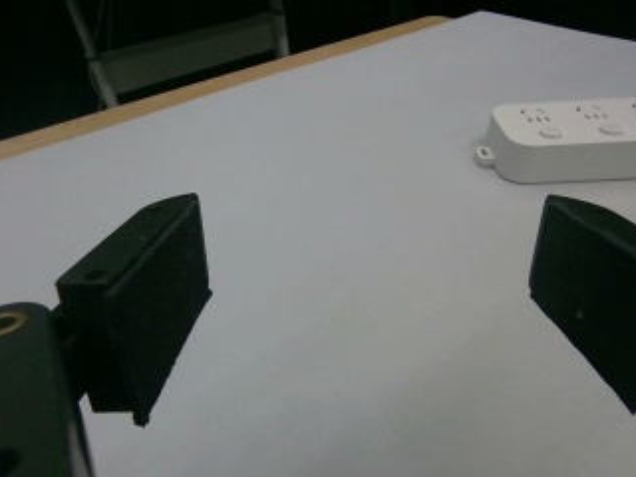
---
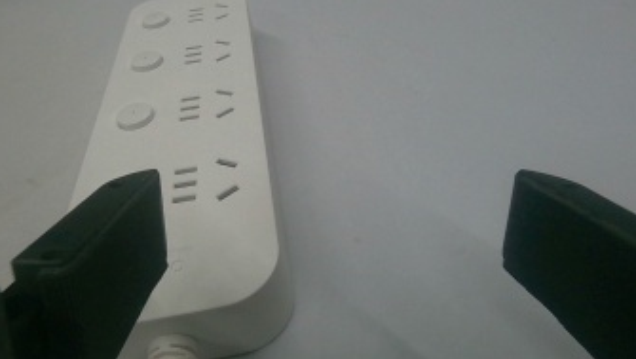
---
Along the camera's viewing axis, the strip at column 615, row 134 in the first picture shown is 0.290 m out.
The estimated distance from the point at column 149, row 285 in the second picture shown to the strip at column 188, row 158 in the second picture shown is 0.068 m.
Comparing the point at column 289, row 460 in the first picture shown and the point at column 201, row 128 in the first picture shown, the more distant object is the point at column 201, row 128 in the first picture shown.
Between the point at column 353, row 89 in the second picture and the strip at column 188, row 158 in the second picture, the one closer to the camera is the strip at column 188, row 158 in the second picture.
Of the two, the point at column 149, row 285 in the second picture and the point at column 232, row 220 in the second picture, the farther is the point at column 232, row 220 in the second picture.
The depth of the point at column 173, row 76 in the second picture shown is 0.177 m.
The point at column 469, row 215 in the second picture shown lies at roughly 0.163 m from the camera.
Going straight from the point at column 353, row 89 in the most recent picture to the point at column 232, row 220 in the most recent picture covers 0.122 m.
